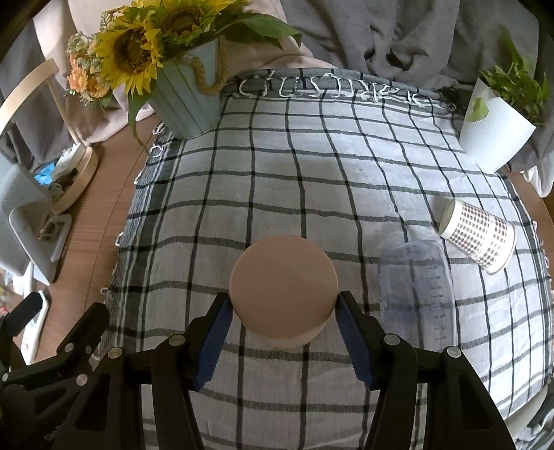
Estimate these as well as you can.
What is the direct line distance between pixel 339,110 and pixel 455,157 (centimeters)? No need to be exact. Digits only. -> 23
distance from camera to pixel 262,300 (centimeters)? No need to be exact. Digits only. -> 10
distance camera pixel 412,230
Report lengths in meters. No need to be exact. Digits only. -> 0.23
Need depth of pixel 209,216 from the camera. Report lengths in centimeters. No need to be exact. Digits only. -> 26
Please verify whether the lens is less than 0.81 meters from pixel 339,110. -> Yes
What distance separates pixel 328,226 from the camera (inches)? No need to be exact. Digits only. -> 9
